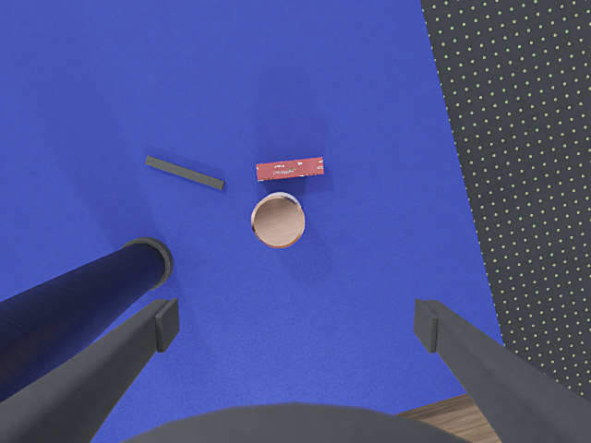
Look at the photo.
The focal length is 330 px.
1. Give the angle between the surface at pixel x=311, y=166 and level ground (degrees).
0°
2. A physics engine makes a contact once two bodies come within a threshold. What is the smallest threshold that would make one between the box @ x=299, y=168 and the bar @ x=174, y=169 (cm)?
6 cm
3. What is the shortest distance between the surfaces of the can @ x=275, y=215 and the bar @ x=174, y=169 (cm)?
7 cm
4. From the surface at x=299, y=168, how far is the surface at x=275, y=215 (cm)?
10 cm
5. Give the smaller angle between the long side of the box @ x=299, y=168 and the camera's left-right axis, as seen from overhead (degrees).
6°
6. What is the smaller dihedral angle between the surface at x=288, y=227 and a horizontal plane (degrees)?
0°
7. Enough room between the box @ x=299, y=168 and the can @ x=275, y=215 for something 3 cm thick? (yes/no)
no
